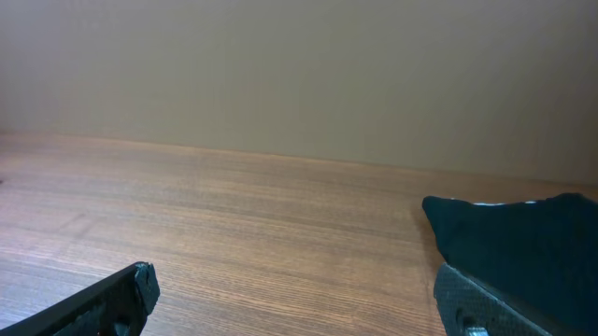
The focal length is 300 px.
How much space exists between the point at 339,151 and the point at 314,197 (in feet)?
0.509

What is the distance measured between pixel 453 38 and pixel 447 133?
16.2cm

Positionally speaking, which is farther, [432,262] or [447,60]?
[447,60]

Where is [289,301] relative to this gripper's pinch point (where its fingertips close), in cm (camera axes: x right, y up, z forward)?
(-0.7, -10.4, 21.7)

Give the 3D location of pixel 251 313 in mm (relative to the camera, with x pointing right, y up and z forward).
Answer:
(-44, -145, 299)

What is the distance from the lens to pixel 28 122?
0.756 meters

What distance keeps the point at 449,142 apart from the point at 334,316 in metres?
0.413

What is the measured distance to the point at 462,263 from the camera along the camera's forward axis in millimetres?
350

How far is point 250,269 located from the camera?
0.352m

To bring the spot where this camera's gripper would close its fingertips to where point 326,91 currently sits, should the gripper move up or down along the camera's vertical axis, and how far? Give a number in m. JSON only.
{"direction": "up", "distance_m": 0.177}

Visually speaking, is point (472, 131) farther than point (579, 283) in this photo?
Yes

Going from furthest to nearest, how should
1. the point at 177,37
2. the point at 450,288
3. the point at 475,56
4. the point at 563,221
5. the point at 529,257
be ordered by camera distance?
the point at 177,37
the point at 475,56
the point at 563,221
the point at 529,257
the point at 450,288

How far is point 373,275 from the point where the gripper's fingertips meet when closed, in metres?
0.281

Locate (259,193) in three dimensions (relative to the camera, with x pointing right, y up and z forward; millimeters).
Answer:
(-62, -45, 507)

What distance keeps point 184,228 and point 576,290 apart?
461 millimetres

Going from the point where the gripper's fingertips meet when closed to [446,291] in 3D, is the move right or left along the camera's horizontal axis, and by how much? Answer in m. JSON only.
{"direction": "right", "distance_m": 0.045}

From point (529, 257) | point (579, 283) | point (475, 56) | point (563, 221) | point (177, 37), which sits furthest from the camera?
point (177, 37)

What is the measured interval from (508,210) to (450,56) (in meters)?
0.259

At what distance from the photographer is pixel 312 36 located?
0.529 meters

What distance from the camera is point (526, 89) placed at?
0.496 metres

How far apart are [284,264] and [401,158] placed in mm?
349

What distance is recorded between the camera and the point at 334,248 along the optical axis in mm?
387

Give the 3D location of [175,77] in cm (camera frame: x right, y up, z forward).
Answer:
(-24.9, 18.5, 62.0)

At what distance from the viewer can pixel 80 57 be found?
645mm

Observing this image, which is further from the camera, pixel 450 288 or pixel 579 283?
pixel 579 283

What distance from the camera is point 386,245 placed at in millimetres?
392

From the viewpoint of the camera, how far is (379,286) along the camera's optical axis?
1.090 ft
